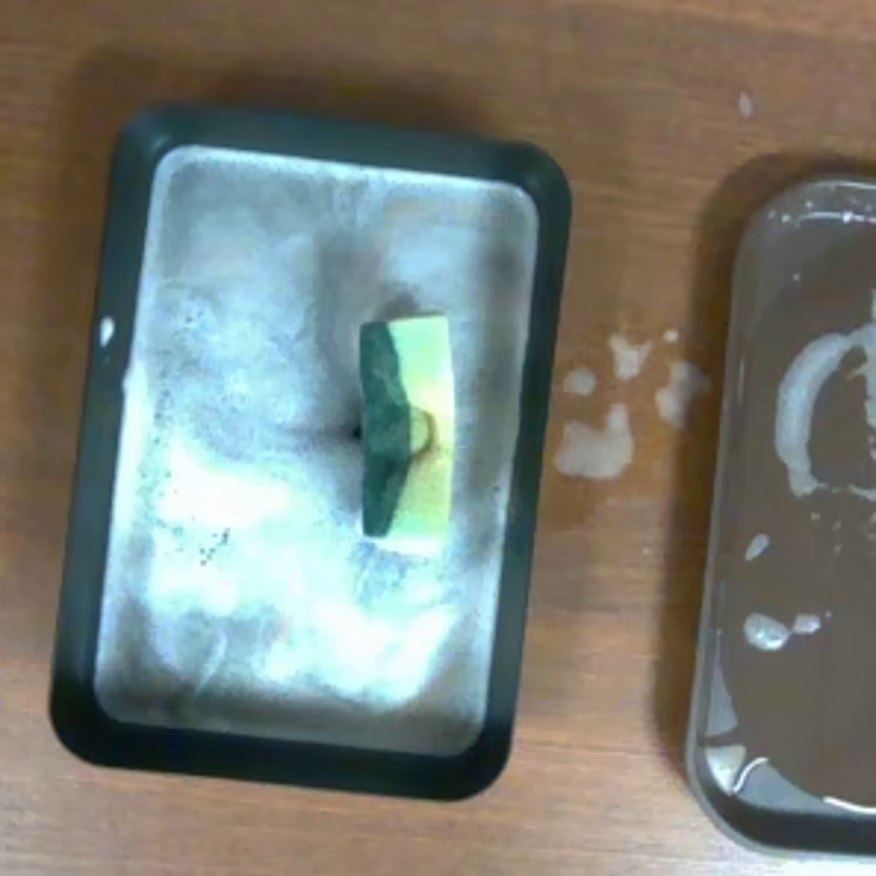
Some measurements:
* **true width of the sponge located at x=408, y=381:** 4 centimeters
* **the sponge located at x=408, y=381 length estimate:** 9 centimeters
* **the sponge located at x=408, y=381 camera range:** 38 centimeters
